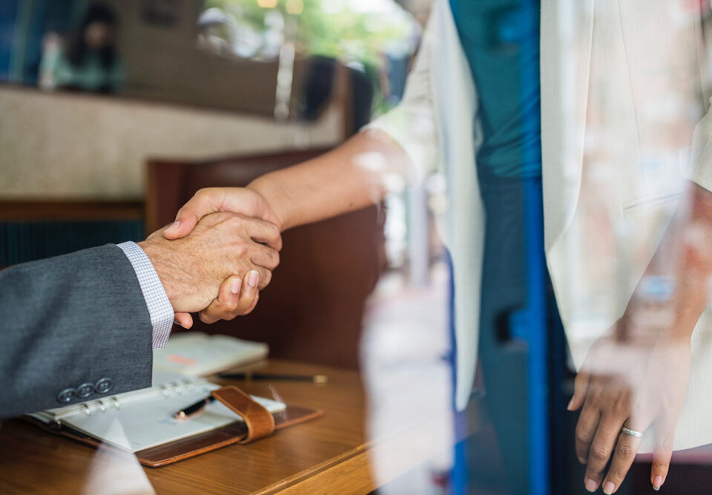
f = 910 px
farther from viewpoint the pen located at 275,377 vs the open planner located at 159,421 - the pen
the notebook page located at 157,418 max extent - 205mm
